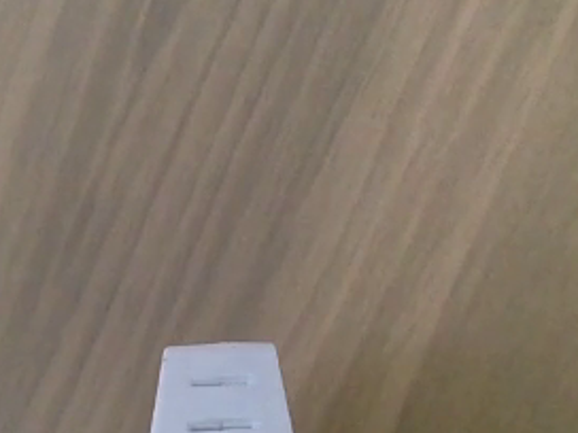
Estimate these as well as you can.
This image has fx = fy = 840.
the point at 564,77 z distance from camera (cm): 12
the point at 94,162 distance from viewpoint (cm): 17
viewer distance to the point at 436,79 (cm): 13
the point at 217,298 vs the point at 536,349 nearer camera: point at 536,349
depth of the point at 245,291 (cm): 15
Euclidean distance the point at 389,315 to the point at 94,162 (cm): 7
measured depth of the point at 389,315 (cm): 13
